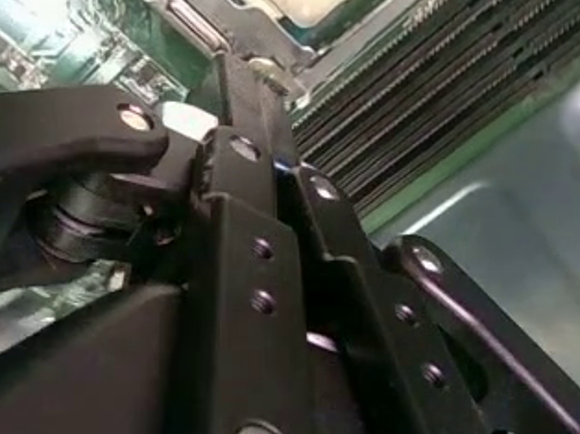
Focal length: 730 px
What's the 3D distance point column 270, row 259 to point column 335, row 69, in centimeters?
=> 12.0 cm
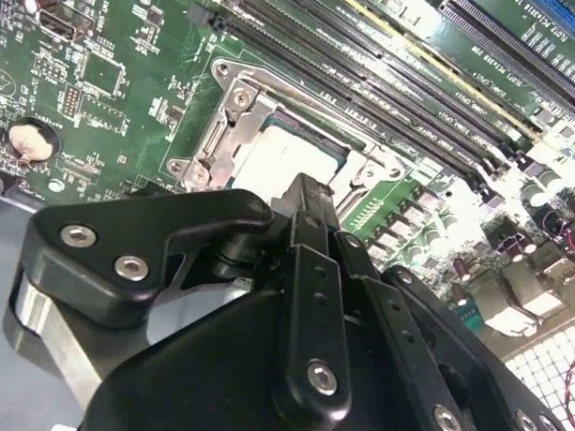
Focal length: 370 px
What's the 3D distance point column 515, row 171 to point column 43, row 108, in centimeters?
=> 22.3 cm
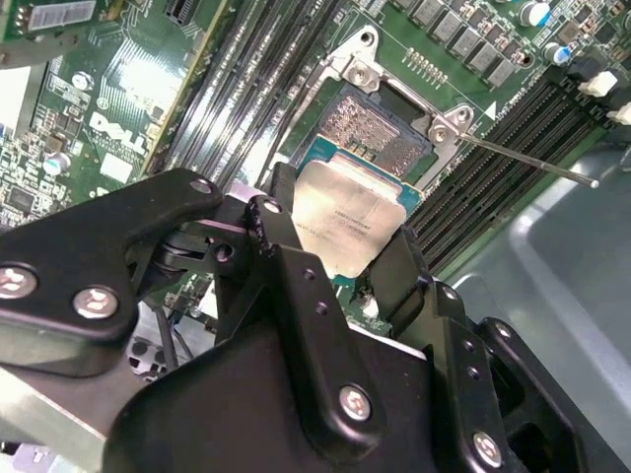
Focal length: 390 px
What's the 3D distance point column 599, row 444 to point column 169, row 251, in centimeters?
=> 11.0 cm
